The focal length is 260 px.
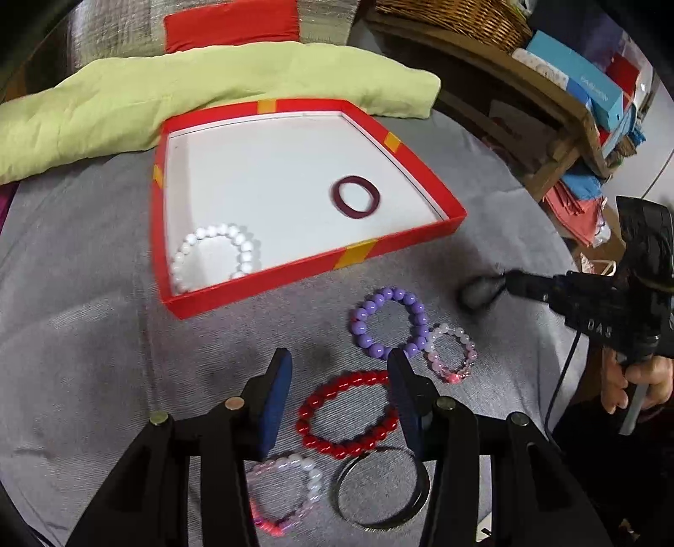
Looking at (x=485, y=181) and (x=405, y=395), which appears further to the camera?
(x=485, y=181)

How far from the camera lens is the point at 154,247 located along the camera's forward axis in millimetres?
144

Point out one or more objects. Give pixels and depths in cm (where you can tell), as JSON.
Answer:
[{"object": "white bead bracelet", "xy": [215, 259]}, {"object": "purple bracelet", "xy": [389, 322]}, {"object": "pale pink bracelet", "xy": [453, 351]}, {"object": "red bracelet", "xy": [347, 414]}, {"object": "wicker basket", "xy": [455, 16]}, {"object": "light green cushion", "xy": [210, 92], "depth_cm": 22.7}]

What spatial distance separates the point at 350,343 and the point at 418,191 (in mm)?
194

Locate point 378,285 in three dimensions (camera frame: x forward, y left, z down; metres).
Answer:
(0.198, -0.032, -0.003)

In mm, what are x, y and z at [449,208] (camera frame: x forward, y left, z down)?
(241, -117, -84)

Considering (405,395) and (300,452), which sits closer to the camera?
(405,395)

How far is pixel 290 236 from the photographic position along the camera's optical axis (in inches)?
7.85

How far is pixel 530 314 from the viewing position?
0.737 ft

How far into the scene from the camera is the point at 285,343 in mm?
162

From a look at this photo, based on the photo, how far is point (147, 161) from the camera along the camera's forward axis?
223mm

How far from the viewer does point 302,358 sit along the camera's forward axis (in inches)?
6.26

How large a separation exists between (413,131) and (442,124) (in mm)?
129

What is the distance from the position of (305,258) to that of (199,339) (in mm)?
89

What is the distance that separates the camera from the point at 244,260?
18.1 cm

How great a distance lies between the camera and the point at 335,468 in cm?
12.9

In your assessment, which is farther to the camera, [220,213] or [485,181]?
[485,181]

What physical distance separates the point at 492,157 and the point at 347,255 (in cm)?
50.7
